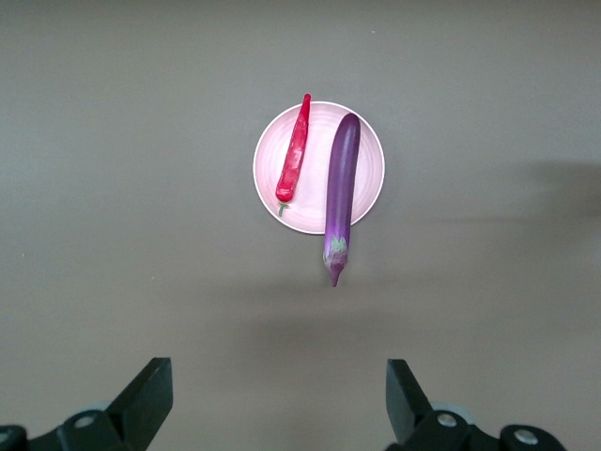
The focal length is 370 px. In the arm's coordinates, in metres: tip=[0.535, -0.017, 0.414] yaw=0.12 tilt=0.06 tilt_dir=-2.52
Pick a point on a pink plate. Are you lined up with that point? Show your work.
Pink plate: at (303, 215)
Spot straight below the gripper: (311, 237)
Offset right in the image ≈ -0.011 m
Offset up in the image ≈ 0.037 m
Image right, in the arm's axes = (cos(yaw), sin(yaw)) = (cos(0.12), sin(0.12)) = (0.993, 0.120)
Image up, in the arm's axes = (-sin(yaw), cos(yaw)) = (-0.120, 0.993)
Move = offset right · image right + offset up · image up = -0.011 · (0.993, 0.120) + 0.037 · (-0.120, 0.993) = (-0.015, 0.035) m
Target = tip + move = (0.535, -0.017) + (-0.015, 0.035) = (0.520, 0.018) m
Distance to move = √((-0.015)² + 0.035²) = 0.038 m
Lined up (within 0.02 m)? 0.038 ≥ 0.02, so no
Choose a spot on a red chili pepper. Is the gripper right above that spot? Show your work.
Red chili pepper: at (286, 185)
Spot straight below the gripper: (311, 237)
Offset right in the image ≈ -0.034 m
Offset up in the image ≈ 0.084 m
Image right, in the arm's axes = (cos(yaw), sin(yaw)) = (cos(0.12), sin(0.12)) = (0.993, 0.120)
Image up, in the arm's axes = (-sin(yaw), cos(yaw)) = (-0.120, 0.993)
Move = offset right · image right + offset up · image up = -0.034 · (0.993, 0.120) + 0.084 · (-0.120, 0.993) = (-0.044, 0.079) m
Target = tip + move = (0.535, -0.017) + (-0.044, 0.079) = (0.491, 0.062) m
Distance to move = √((-0.044)² + 0.079²) = 0.090 m
Lined up (within 0.02 m)? 0.090 ≥ 0.02, so no
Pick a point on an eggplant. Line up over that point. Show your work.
Eggplant: at (345, 146)
Spot straight below the gripper: (311, 237)
Offset right in the image ≈ 0.052 m
Offset up in the image ≈ 0.137 m
Image right, in the arm's axes = (cos(yaw), sin(yaw)) = (cos(0.12), sin(0.12)) = (0.993, 0.120)
Image up, in the arm's axes = (-sin(yaw), cos(yaw)) = (-0.120, 0.993)
Move = offset right · image right + offset up · image up = 0.052 · (0.993, 0.120) + 0.137 · (-0.120, 0.993) = (0.035, 0.142) m
Target = tip + move = (0.535, -0.017) + (0.035, 0.142) = (0.570, 0.125) m
Distance to move = √(0.035² + 0.142²) = 0.146 m
Already lined up (within 0.02 m)? 0.146 ≥ 0.02, so no
